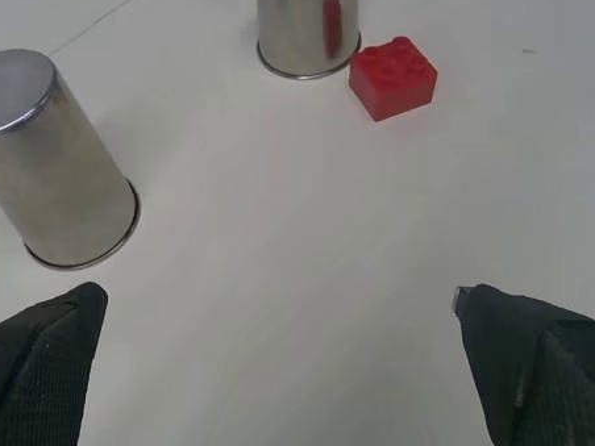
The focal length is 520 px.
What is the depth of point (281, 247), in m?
0.232
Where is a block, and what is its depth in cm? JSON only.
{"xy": [391, 78], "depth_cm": 24.7}
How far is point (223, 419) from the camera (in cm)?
19.5
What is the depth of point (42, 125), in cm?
19.6
